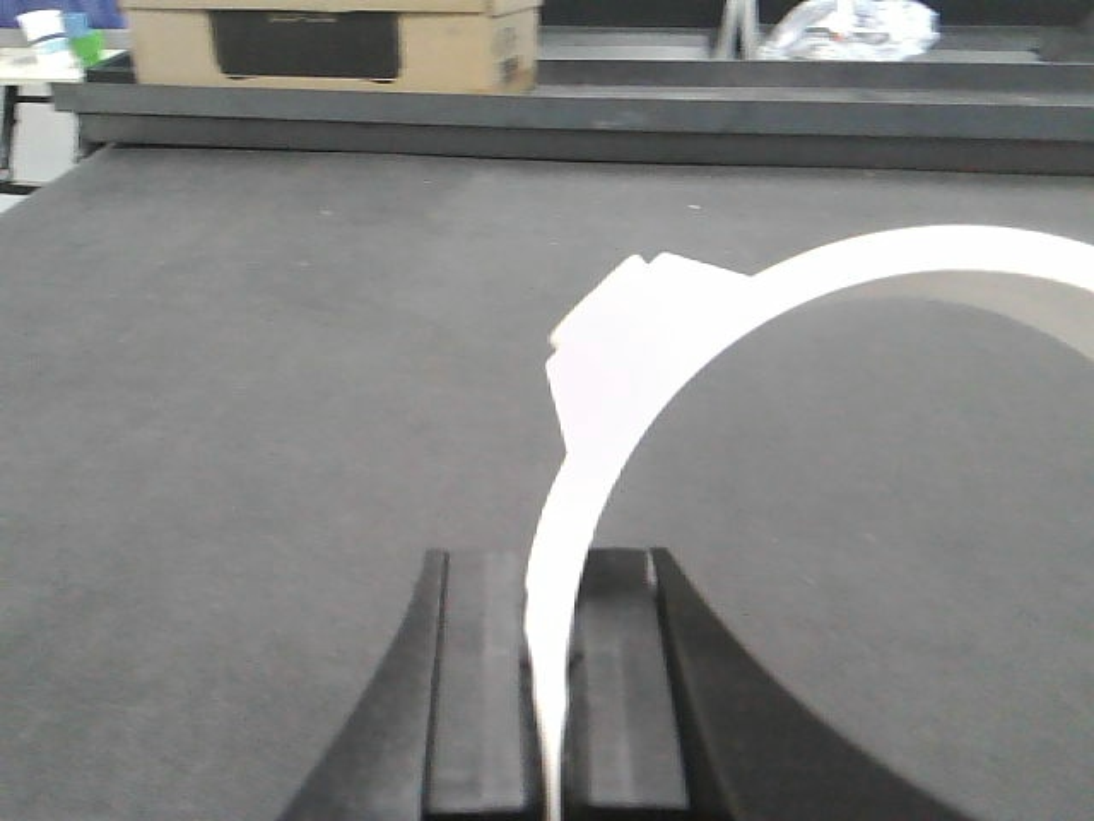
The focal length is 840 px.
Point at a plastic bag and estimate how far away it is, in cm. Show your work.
Pixel: (838, 41)
Opposite edges: (773, 30), (937, 30)
Apparent size = 937 - 773 = 164 px
Real size ≈ 27.5 cm
Depth = focal length * real size / apparent size = 840 * 27.5 / 164 = 140.9 cm
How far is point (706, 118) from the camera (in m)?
1.023
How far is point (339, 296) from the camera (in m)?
0.814
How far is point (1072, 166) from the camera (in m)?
0.973
